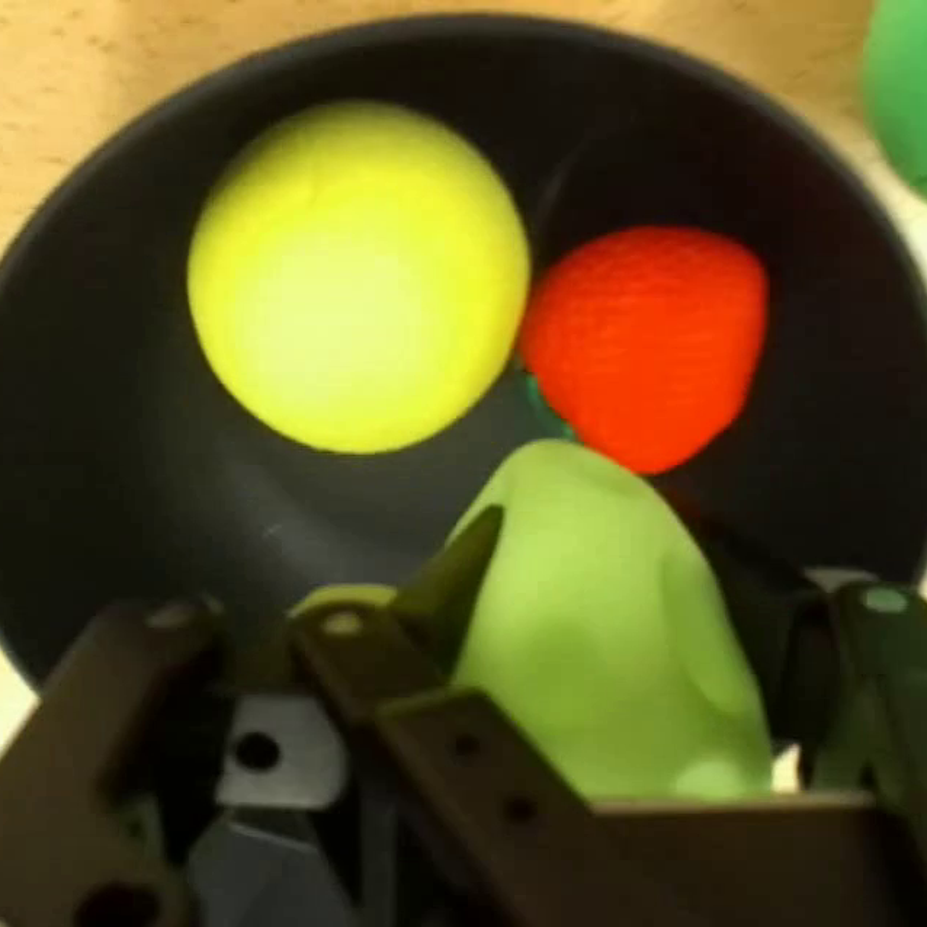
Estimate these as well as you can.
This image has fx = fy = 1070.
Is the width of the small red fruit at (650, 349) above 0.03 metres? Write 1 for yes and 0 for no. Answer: 1
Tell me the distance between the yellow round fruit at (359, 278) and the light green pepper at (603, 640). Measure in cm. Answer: 7.4 centimetres
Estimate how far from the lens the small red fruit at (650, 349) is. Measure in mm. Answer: 190 millimetres
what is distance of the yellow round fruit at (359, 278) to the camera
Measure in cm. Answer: 16.6 centimetres
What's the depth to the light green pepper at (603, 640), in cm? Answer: 12.2 centimetres
